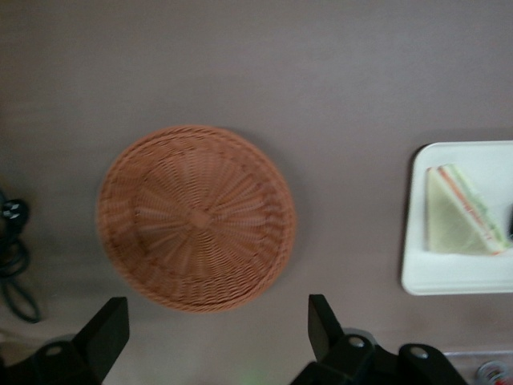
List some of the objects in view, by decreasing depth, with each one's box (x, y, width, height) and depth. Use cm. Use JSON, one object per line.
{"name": "black power cable", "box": [0, 191, 41, 132], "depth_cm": 52.9}
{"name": "sandwich wedge", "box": [426, 164, 84, 91], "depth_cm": 51.9}
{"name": "brown wicker basket", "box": [97, 126, 199, 186], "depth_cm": 50.3}
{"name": "white rectangular plate", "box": [402, 140, 111, 155], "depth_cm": 49.5}

